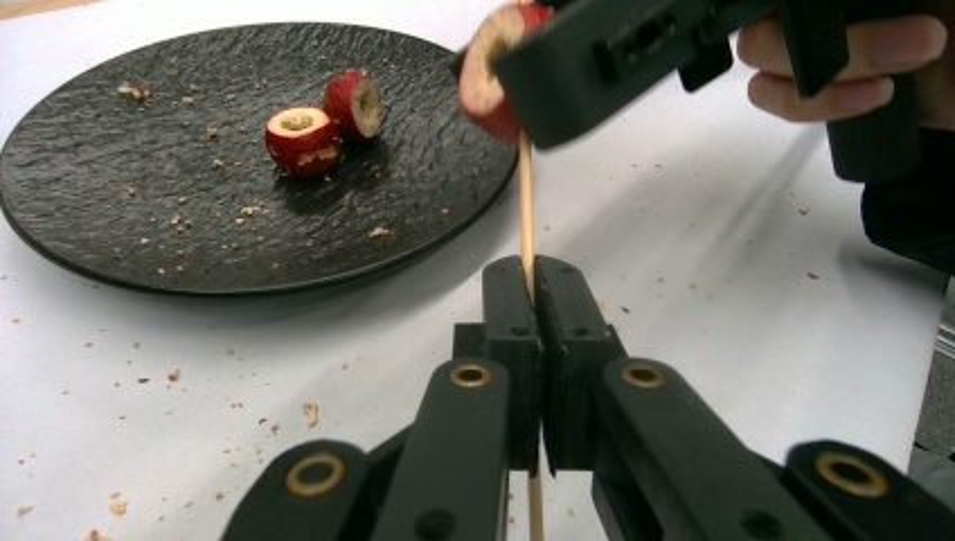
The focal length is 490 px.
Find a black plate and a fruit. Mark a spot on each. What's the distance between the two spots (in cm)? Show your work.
Black plate: pixel (156, 206), depth: about 18.6 cm
Fruit: pixel (302, 140), depth: about 19.6 cm
Difference in the image plane: about 5.9 cm
Depth difference = 19.6 - 18.6 = 1.0 cm
Distance = sqrt(difference in the image plane^2 + depth difference^2) = sqrt(5.9^2 + 1.0^2) = 6.0 cm
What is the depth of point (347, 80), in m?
0.21
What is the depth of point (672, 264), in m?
0.20
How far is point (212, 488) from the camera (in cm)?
13.3
